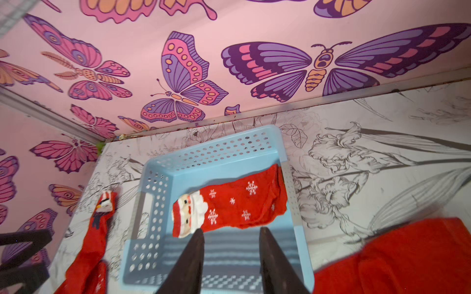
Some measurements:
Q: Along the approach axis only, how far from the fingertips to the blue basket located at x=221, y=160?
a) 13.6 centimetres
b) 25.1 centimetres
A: b
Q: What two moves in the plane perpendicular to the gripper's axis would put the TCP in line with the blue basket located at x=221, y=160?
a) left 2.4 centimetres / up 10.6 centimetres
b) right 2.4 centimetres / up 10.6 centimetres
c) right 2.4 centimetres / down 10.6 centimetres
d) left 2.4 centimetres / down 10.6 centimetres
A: d
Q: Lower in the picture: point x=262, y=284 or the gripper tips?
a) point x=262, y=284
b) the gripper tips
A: a
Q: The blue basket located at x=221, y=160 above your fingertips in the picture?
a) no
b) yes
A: b
